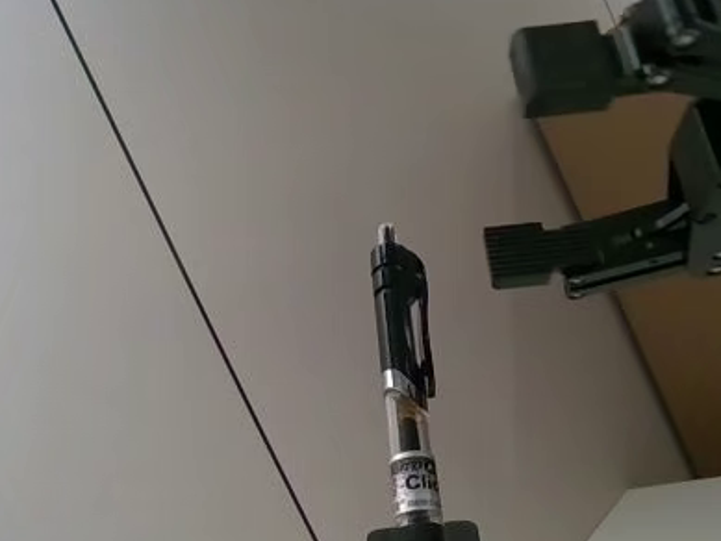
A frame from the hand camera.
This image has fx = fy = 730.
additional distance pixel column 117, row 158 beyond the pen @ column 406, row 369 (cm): 38.8
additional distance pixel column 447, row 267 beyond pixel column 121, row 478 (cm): 29.0
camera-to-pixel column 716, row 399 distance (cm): 90.5
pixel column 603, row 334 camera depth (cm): 94.7
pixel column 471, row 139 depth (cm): 87.6
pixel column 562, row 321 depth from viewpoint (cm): 89.8
